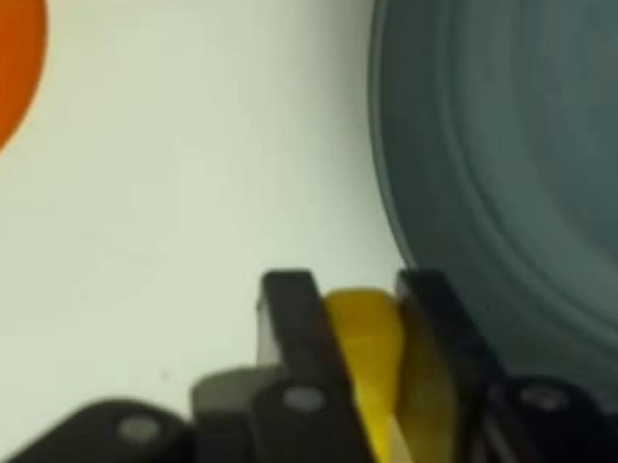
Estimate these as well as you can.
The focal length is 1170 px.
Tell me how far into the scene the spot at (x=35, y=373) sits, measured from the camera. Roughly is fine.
approximately 34 centimeters
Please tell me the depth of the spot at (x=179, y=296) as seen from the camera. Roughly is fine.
approximately 33 centimeters
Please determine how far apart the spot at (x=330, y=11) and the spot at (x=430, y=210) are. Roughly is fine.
approximately 6 centimeters
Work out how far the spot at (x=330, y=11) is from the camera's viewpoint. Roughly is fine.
approximately 30 centimeters
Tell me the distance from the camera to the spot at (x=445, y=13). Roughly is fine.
approximately 29 centimeters
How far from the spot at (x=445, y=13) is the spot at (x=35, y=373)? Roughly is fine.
approximately 16 centimeters
